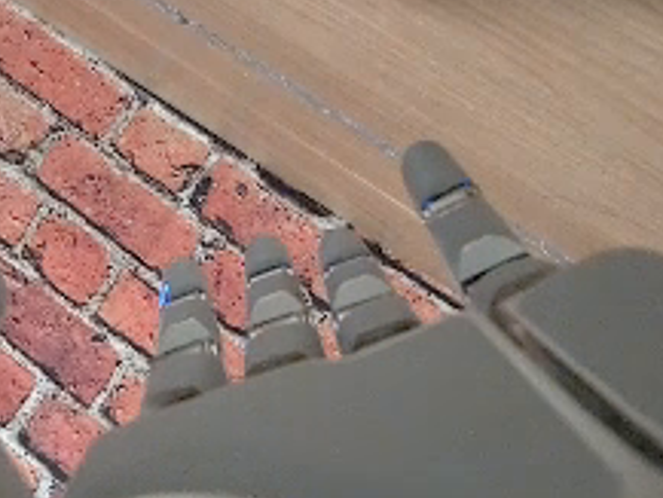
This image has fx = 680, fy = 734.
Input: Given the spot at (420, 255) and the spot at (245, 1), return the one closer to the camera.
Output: The spot at (245, 1)
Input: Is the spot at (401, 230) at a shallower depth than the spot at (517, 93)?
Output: No
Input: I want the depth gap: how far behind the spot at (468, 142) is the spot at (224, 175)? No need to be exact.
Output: 33 cm
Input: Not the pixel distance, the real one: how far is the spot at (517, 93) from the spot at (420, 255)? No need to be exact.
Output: 36 cm
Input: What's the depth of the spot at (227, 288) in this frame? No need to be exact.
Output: 67 cm
